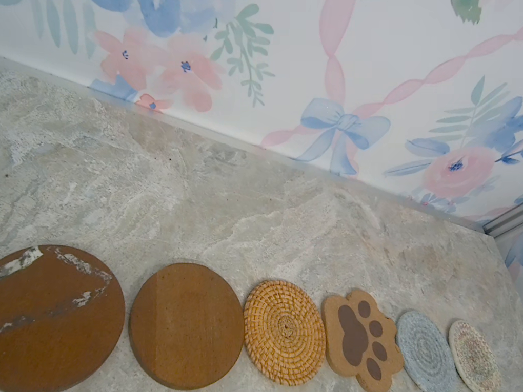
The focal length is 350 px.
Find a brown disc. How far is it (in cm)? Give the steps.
Pixel: (42, 319)
Edge pixels: (3, 258), (79, 382)
Span in pixels = sqrt((79 - 3)**2 + (382 - 258)**2) = 145 px
Actual span ~ 10.8 cm
Depth = focal length * actual span / span in pixels = 350 * 10.8 / 145 = 26.1 cm
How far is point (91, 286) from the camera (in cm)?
29.1
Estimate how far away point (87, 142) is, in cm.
36.5
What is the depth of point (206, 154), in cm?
44.4
